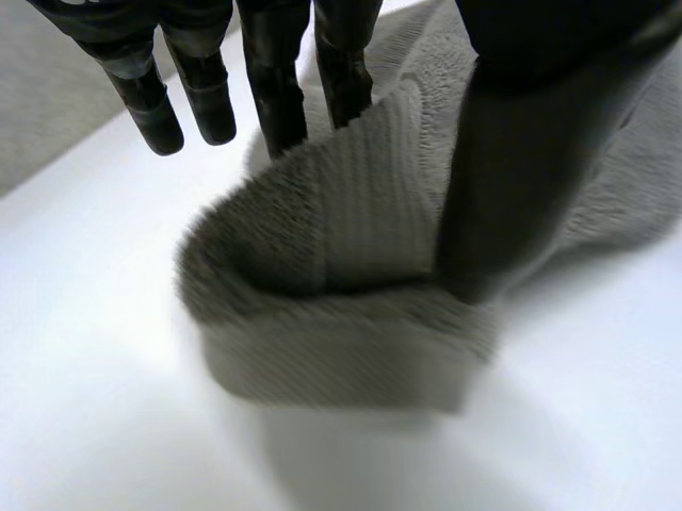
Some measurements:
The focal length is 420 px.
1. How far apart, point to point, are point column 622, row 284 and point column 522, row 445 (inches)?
About 4.7 in.
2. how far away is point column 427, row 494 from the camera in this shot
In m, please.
About 0.218 m.
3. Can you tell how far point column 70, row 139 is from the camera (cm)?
About 61.4 cm.
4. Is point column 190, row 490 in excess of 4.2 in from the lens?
Yes.
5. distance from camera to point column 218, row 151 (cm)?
About 45.3 cm.
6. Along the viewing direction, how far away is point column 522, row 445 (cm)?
About 22.0 cm.
